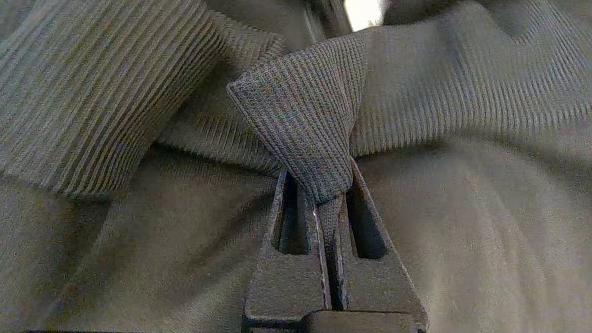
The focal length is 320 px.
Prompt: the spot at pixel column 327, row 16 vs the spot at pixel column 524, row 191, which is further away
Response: the spot at pixel column 524, row 191

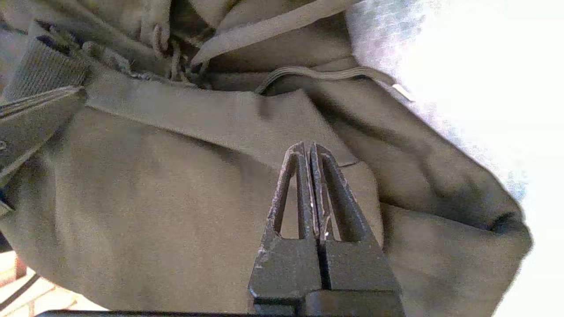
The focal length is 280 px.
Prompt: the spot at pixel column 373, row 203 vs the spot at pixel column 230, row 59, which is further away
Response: the spot at pixel column 230, row 59

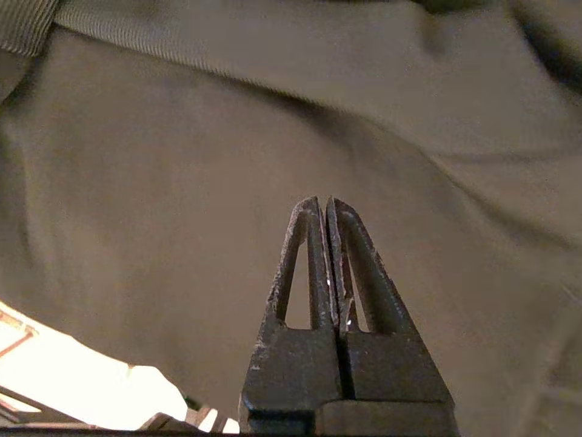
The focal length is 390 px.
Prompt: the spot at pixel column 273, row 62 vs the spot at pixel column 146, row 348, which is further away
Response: the spot at pixel column 146, row 348

